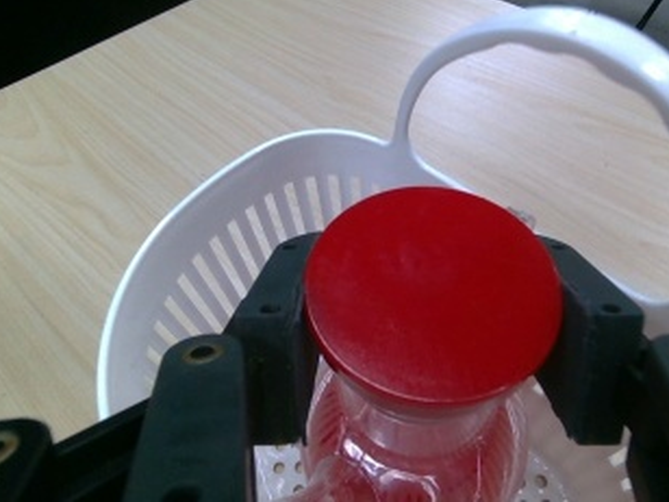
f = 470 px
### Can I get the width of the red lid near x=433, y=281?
Probably around 1.5 inches.

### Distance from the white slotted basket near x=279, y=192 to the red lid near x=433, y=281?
Around 4.2 inches, point to point.

